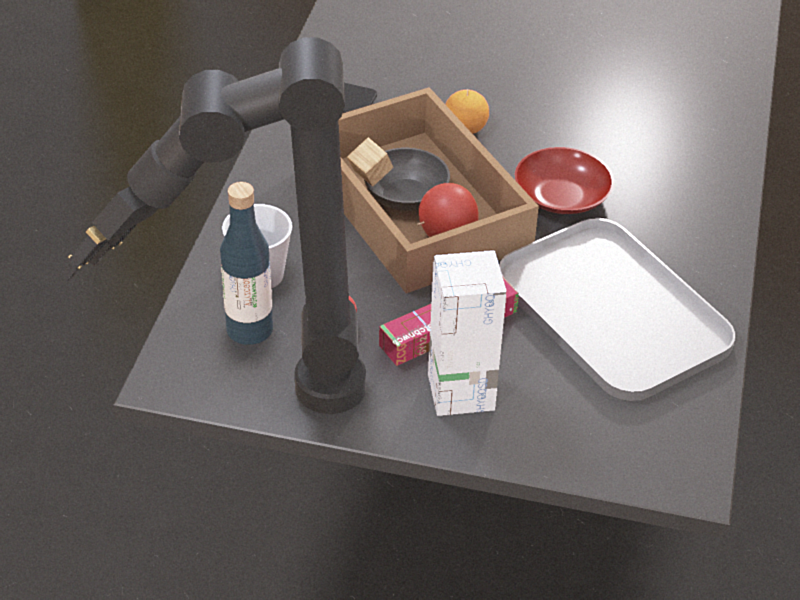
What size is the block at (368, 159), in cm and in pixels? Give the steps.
Actual size: about 5.4 cm
Endpoints: (356, 148), (384, 175)
Apparent size = sqrt((384 - 356)^2 + (175 - 148)^2) = 39 px
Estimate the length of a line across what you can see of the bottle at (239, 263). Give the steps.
Actual size: about 5.9 cm
Endpoints: (221, 265), (269, 261)
Apparent size = sqrt((269 - 221)^2 + (265 - 261)^2) = 48 px
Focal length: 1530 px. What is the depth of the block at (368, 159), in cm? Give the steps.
Depth = focal length * actual size / apparent size = 1530 * 5.4 / 39 = 211.8 cm
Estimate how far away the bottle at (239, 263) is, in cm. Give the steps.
Depth = focal length * actual size / apparent size = 1530 * 5.9 / 48 = 188.1 cm
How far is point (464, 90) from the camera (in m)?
2.26
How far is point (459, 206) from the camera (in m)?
2.04
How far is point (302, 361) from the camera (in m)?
1.88
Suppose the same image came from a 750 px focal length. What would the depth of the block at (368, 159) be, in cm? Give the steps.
Depth = focal length * actual size / apparent size = 750 * 5.4 / 39 = 103.8 cm
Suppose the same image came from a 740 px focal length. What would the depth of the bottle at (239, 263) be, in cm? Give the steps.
Depth = focal length * actual size / apparent size = 740 * 5.9 / 48 = 91.0 cm
